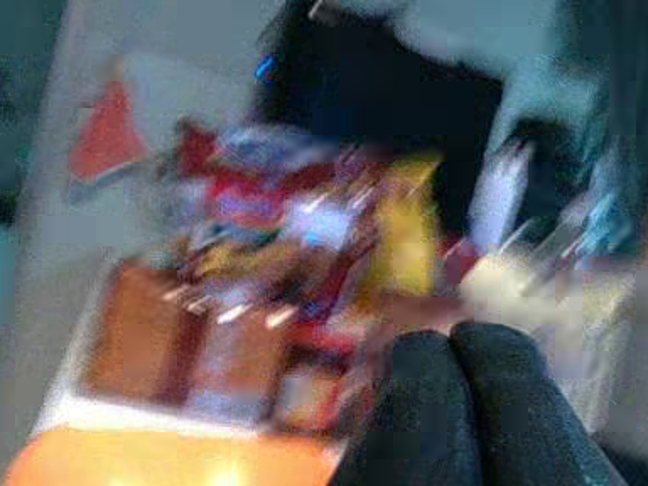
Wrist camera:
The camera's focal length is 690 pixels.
Checking: how far is the spot at 500,218 from my camera right now, in cm? About 82.5 cm
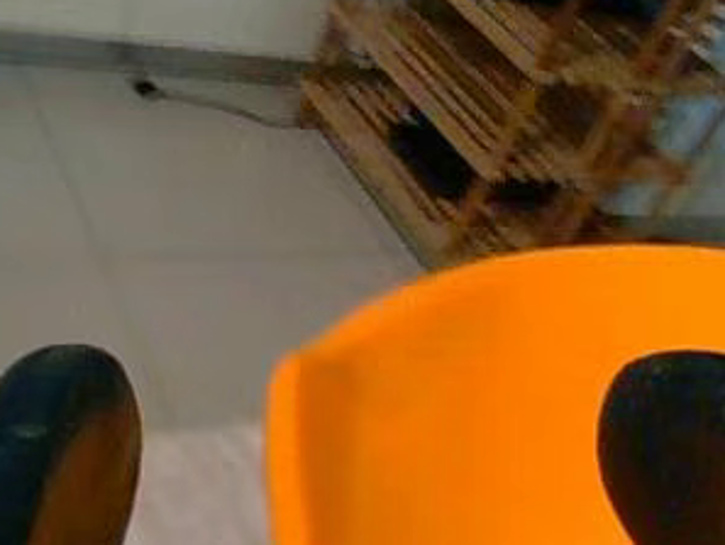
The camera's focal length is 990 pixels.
Checking: how far is the spot at 623,387 from my camera right now, in cm? About 10.3 cm
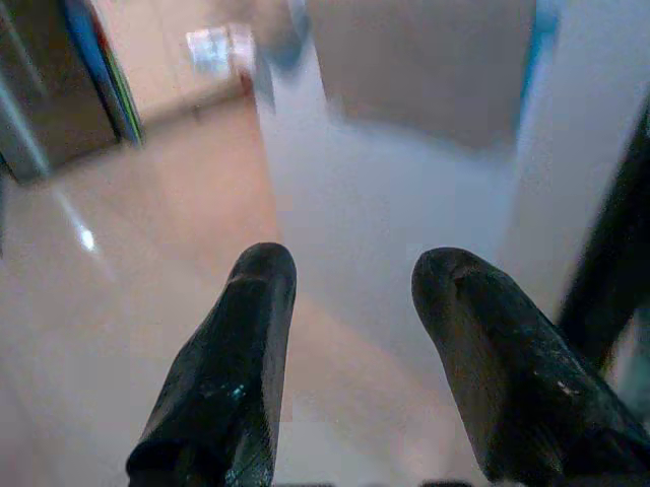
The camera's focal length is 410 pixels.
Checking: how far is the spot at 272,130 from my camera right now, in cm? About 82.0 cm
